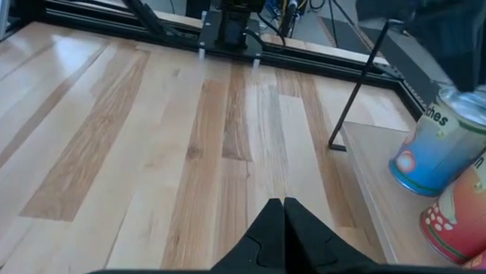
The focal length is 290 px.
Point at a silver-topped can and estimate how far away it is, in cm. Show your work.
Position in the image: (462, 124)
Opposite edges: (414, 192), (482, 97)
Size in pixels = sqrt((482 - 414)^2 + (192 - 97)^2) = 117 px
Actual size ≈ 12.0 cm
Depth = focal length * actual size / size in pixels = 290 * 12.0 / 117 = 29.7 cm
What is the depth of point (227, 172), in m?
0.364
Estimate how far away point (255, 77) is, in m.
0.560
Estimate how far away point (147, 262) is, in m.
0.261
